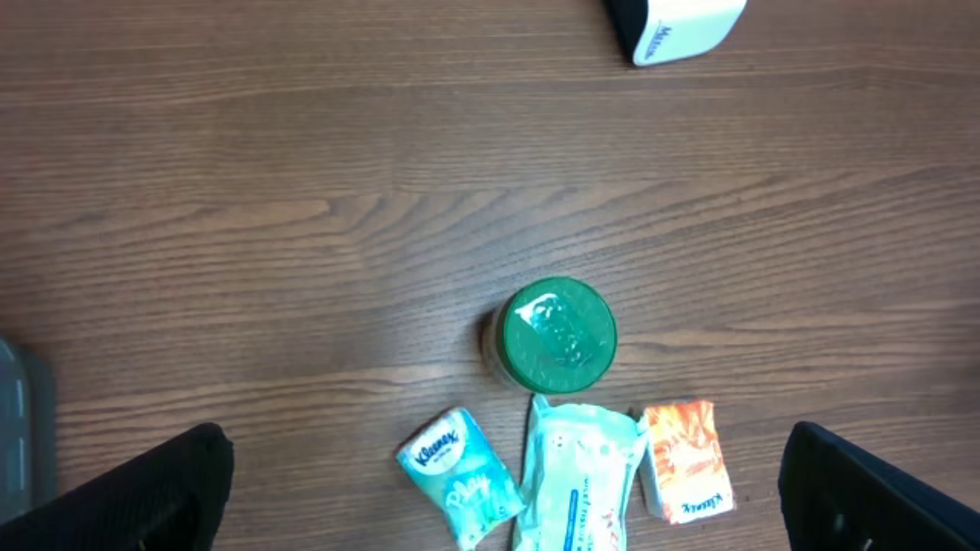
**Question:** Is the width of the orange pack at pixel (685, 481) above 4 centimetres? True or false?
**Answer:** true

**Question:** Give the 3D distance separating the orange pack at pixel (685, 481) and the snack pouch at pixel (587, 443). Give it in centimeters. Don't use digits.
**Answer:** seven centimetres

